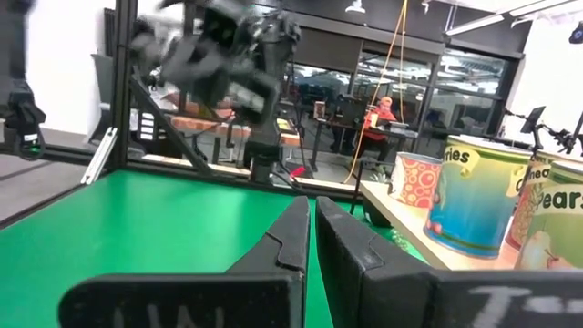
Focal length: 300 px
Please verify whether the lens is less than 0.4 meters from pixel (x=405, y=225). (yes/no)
Yes.
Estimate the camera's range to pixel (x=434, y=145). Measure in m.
4.270 meters.
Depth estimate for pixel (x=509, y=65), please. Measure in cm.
416.0 centimeters.
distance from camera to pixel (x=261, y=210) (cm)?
65.6 centimeters.
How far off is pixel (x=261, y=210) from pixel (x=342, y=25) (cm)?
391.6 centimeters.
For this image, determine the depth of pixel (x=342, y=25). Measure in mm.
3959 millimeters.
